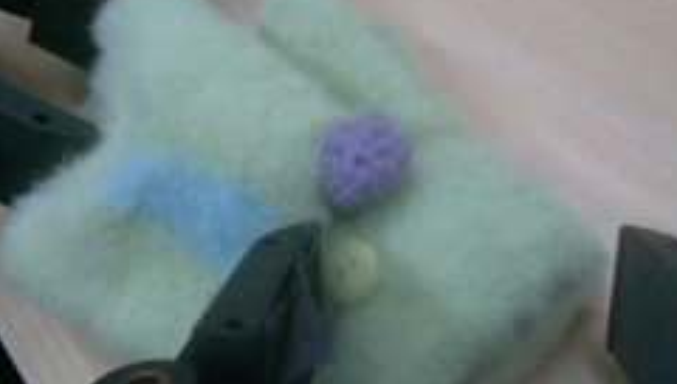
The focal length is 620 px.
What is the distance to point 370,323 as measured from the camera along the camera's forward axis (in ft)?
0.345

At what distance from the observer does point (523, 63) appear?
0.148 metres

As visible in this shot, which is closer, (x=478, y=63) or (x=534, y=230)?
(x=534, y=230)

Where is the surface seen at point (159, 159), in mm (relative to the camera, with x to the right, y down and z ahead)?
(-36, -6, 132)

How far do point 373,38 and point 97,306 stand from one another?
80 millimetres

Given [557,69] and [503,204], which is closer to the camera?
[503,204]

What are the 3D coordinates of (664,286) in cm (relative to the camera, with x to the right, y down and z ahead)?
(4.3, 1.2, 7.6)

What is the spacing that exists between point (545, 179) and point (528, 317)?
3.5 cm

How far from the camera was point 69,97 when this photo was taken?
0.680 ft

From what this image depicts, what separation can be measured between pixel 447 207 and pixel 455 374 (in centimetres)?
3.4

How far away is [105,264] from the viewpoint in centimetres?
11.8

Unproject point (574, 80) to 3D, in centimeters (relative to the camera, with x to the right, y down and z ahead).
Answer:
(5.6, -2.6, 14.1)

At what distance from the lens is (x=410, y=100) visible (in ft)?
0.434

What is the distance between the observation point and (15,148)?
0.126m

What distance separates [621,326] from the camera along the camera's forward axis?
90 millimetres

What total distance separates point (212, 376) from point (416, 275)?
0.058m

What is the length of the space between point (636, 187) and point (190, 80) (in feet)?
0.320

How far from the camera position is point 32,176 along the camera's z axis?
0.418 feet

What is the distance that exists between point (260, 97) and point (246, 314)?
7.1cm

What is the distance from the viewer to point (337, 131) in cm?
12.6
